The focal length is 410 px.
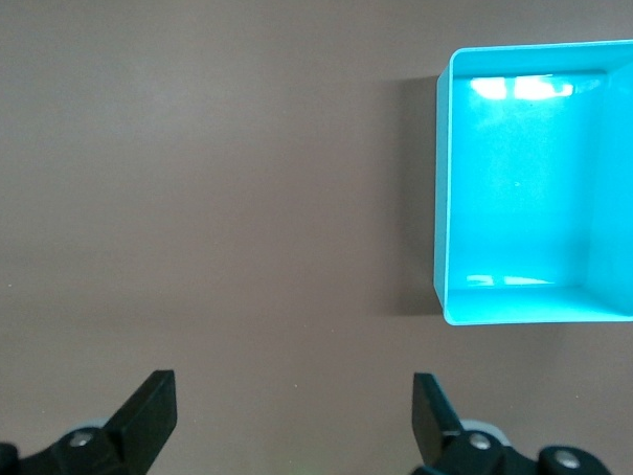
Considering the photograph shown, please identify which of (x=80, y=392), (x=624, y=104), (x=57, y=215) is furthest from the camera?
(x=80, y=392)

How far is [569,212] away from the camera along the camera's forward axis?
553 millimetres

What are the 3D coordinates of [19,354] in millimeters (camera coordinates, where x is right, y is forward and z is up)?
(-477, 655, -187)

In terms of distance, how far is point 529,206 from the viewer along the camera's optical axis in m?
0.56

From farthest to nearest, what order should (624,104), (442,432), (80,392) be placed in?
(80,392), (624,104), (442,432)

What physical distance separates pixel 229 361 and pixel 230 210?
238 mm

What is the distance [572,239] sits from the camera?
1.837ft

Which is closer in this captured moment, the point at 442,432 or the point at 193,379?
the point at 442,432

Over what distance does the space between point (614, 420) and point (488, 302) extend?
0.32m

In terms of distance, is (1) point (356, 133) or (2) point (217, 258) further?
(2) point (217, 258)

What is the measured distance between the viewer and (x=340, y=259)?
591mm

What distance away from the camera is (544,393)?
2.022ft

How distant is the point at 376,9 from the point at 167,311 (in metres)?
0.52

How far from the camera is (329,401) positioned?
0.64 m

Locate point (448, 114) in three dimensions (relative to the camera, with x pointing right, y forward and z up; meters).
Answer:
(0.150, 0.457, 0.140)

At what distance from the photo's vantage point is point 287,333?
0.62 metres

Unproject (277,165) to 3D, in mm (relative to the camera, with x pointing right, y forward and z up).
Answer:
(-54, 568, 100)

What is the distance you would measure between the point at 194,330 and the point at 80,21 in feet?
1.51

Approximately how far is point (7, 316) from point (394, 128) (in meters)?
0.66

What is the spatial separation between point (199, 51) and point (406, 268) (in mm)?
415

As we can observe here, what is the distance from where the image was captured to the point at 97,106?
0.57m

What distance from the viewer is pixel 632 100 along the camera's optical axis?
1.563ft
